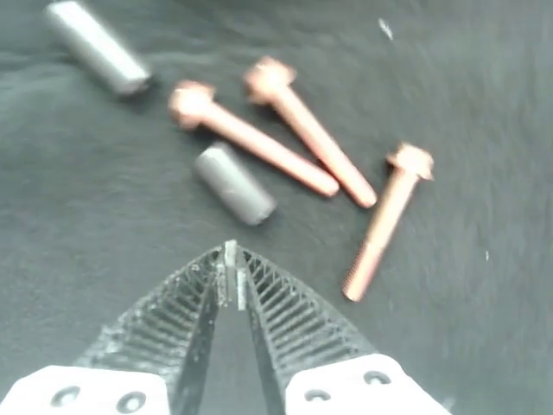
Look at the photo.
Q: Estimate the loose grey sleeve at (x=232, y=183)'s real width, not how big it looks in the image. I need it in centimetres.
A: Maybe 1.6 cm.
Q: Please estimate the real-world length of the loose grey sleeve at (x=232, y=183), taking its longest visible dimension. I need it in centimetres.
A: I make the loose grey sleeve at (x=232, y=183) about 3.9 cm.
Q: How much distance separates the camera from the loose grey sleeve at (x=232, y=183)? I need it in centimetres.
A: Estimated at 15.5 cm.
